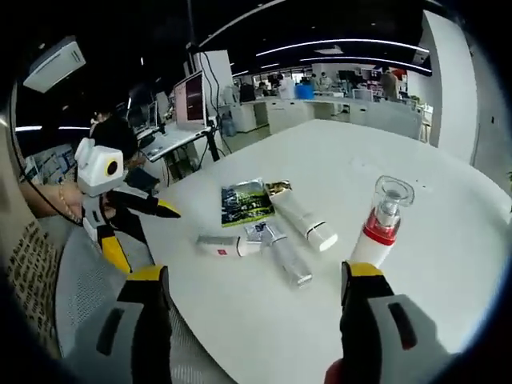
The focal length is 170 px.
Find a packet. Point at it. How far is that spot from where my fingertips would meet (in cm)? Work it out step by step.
Where the fingertips would meet: pixel (268, 259), depth ≈ 12.8 cm
Packet: pixel (245, 202), depth ≈ 39.7 cm
Forward = object depth - fingertip depth = 39.7 - 12.8 = 26.9 cm
Right of the fingertips ≈ -3.4 cm
Down from the fingertips ≈ -3.0 cm
Distance = sqrt(forward^2 + right^2 + down^2) = sqrt(26.9^2 + (-3.4)^2 + (-3.0)^2) = 27.3 cm
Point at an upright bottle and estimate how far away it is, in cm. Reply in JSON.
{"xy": [382, 220], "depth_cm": 11.4}
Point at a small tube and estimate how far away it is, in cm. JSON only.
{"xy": [222, 245], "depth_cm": 26.7}
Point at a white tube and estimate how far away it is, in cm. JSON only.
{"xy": [304, 220], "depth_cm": 28.4}
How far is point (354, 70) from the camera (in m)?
3.324
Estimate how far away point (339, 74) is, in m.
3.571
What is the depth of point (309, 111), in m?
2.432
